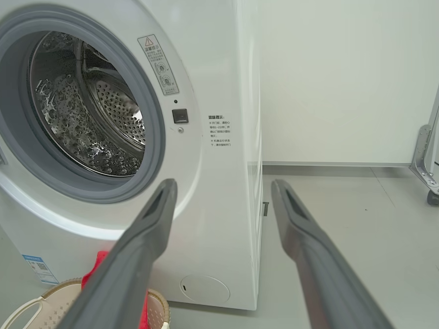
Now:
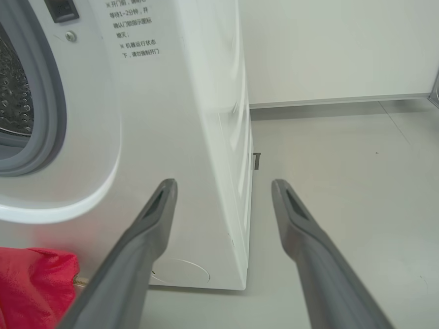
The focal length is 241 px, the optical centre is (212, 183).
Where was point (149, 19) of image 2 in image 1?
[228, 131]
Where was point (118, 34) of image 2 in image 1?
[211, 135]
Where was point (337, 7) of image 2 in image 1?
[334, 96]
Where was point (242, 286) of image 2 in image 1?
[254, 307]
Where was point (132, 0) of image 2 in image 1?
[222, 122]
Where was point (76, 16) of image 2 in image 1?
[186, 122]
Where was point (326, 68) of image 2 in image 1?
[325, 139]
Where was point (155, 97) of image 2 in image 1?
[223, 166]
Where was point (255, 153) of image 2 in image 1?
[264, 202]
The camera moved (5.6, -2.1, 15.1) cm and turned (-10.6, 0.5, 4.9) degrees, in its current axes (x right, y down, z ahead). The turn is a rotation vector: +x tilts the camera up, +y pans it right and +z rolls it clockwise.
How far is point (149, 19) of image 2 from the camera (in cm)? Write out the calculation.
In image 1: (228, 131)
Lens distortion: small
Without the rotation = (228, 131) rotated by (10.6, -0.5, -4.9) degrees = (220, 81)
Disparity in x = 220 - 149 = 71 px
Pixels from centre = 220 - 212 = 8 px
Depth = (focal length * move right - pixels from centre * move ahead) / disparity = (241 * 5.6 - 8 * 15.1) / 71 = (1349.6 - 120.8) / 71 = 1228.8 / 71 = 17.3 cm
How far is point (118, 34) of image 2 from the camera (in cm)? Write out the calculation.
In image 1: (211, 135)
Lens distortion: small
Without the rotation = (211, 135) rotated by (10.6, -0.5, -4.9) degrees = (202, 87)
Disparity in x = 202 - 118 = 84 px
Pixels from centre = 202 - 212 = -10 px
Depth = (focal length * move right - pixels from centre * move ahead) / disparity = (241 * 5.6 - (-10) * 15.1) / 84 = (1349.6 - (-151)) / 84 = 1500.6 / 84 = 17.9 cm
